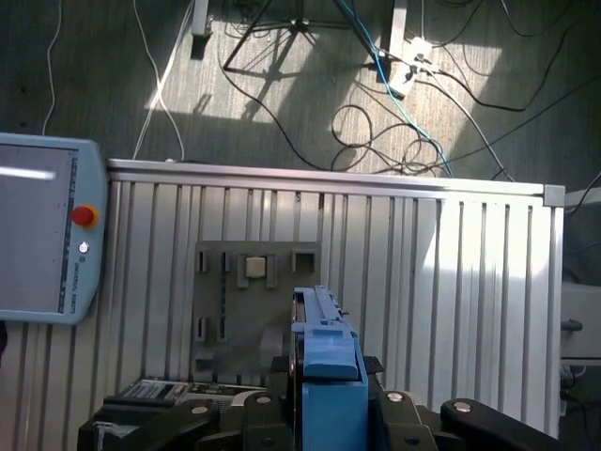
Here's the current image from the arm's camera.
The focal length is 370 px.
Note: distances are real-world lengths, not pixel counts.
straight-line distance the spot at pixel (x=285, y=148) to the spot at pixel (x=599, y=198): 111.2 cm
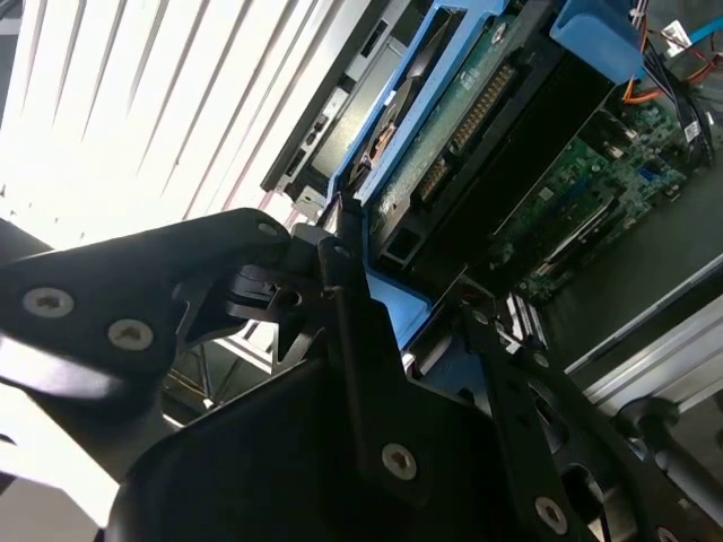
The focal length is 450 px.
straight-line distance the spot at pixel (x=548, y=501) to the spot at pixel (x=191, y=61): 55.8 cm
